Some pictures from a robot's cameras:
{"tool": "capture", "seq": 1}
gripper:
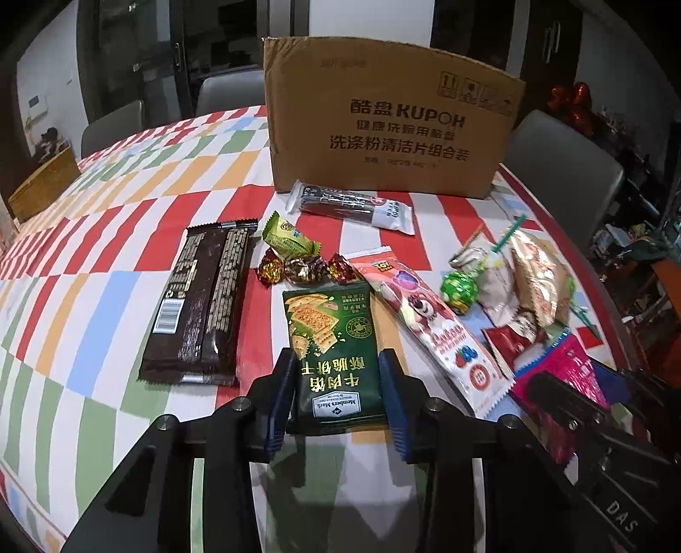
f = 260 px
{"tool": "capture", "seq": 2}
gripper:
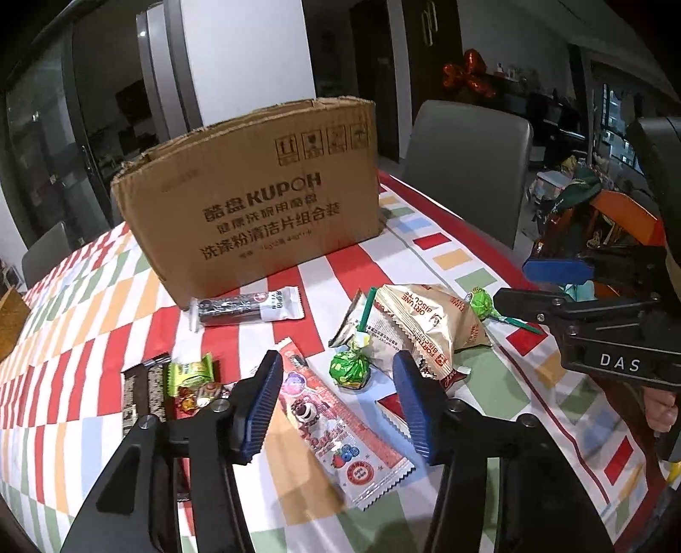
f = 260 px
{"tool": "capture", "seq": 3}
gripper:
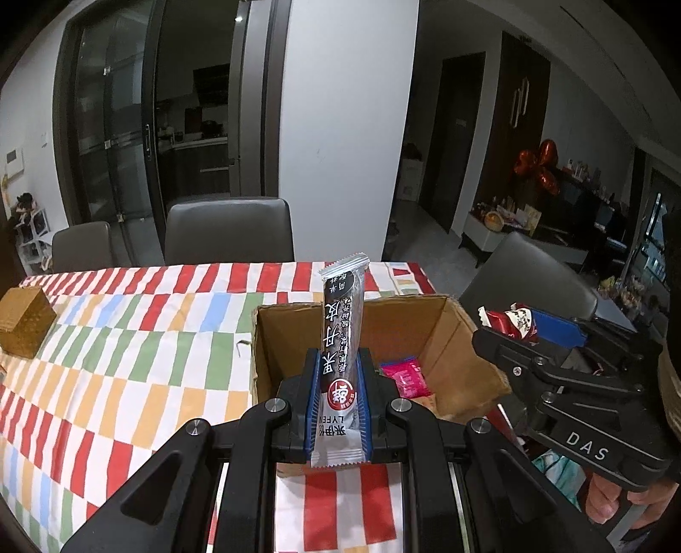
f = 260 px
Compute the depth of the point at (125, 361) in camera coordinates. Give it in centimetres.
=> 32.9 cm
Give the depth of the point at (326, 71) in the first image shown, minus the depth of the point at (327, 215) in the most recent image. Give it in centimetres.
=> -118.9 cm
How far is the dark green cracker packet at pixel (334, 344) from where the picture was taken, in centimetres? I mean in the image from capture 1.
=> 12.5 cm
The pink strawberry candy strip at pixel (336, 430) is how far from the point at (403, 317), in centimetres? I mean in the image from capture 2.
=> 7.7 cm
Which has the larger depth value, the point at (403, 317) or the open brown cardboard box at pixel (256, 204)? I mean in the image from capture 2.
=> the open brown cardboard box at pixel (256, 204)
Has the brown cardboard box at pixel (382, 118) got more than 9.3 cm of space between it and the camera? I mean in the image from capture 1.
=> yes
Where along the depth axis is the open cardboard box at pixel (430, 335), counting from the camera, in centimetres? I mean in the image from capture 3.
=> 34.4 cm
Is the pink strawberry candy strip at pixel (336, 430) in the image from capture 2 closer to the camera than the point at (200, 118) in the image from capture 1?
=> yes
